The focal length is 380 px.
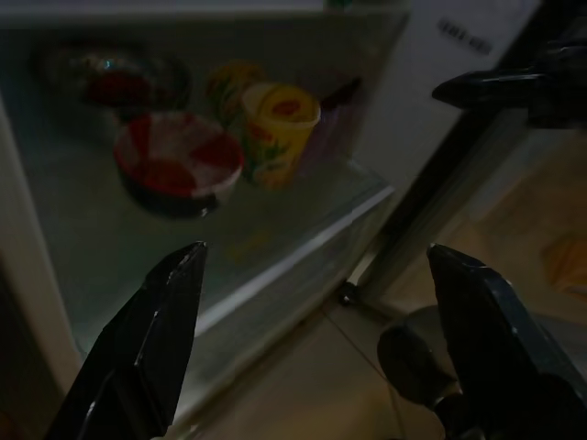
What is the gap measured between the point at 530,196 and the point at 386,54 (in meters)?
0.254

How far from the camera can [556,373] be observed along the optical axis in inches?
2.47

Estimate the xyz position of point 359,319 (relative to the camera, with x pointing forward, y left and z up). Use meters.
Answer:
(0.763, -0.130, -0.208)

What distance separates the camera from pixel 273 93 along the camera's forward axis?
42.4 cm

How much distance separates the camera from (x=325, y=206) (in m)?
0.477

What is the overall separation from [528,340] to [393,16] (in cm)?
48.1

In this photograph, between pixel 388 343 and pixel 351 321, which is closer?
pixel 388 343

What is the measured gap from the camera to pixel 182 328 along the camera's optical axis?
8.9cm

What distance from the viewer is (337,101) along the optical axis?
1.657 feet

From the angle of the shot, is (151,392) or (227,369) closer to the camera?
(151,392)

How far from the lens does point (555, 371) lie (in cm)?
6.3

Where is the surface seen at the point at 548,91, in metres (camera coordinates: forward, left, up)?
(0.271, -0.185, 0.093)

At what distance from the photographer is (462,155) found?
49.0 centimetres

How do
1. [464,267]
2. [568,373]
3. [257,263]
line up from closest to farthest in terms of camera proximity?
[568,373]
[464,267]
[257,263]

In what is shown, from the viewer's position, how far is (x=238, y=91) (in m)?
0.464

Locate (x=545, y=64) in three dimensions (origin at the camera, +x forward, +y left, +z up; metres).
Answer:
(0.269, -0.182, 0.111)

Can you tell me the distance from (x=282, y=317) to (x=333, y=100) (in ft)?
1.167

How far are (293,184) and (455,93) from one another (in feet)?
0.753

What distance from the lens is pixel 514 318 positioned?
0.241ft

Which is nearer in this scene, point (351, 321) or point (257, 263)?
point (257, 263)

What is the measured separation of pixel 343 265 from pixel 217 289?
397 millimetres

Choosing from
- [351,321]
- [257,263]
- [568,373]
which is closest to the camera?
[568,373]

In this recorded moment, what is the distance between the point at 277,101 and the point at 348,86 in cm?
12.4
